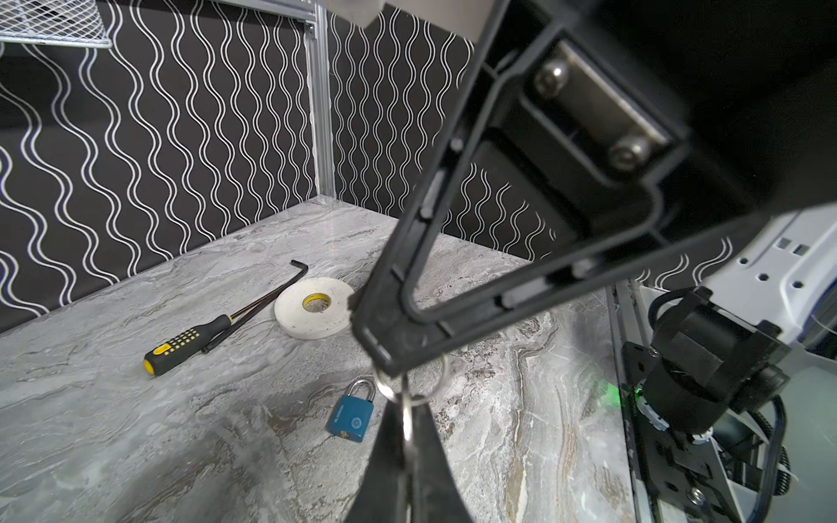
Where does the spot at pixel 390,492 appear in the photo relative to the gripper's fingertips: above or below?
below
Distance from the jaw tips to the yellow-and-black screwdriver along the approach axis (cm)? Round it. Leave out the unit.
21
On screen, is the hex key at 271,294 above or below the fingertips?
above
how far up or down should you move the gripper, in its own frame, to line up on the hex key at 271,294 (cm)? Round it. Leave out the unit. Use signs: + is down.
18
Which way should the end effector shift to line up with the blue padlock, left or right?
left
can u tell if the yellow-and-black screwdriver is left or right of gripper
left
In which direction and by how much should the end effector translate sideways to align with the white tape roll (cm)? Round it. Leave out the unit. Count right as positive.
-14
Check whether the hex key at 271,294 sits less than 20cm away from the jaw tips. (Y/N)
N
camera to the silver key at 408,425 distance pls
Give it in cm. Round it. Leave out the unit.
8
